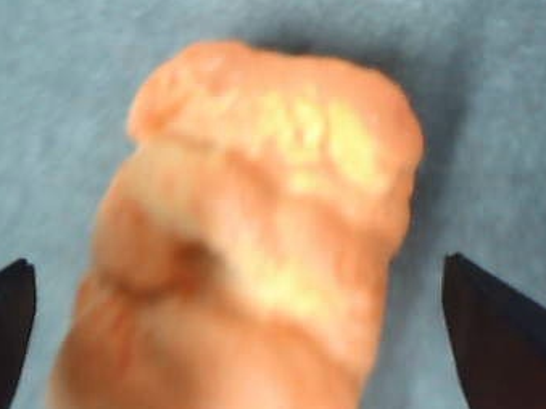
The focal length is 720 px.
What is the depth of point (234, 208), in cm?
12.2
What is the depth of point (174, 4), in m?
0.170
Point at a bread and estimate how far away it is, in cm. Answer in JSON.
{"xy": [213, 367], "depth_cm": 11.3}
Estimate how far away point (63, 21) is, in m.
0.173
